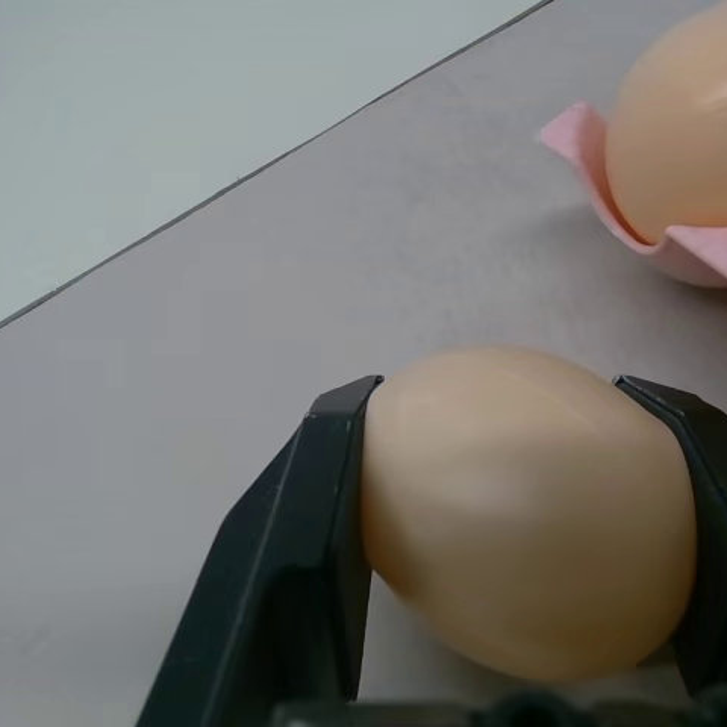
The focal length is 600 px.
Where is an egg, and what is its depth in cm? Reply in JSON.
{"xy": [527, 508], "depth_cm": 6.5}
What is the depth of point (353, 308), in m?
0.131
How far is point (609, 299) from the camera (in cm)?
11.8
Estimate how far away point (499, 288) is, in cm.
12.6
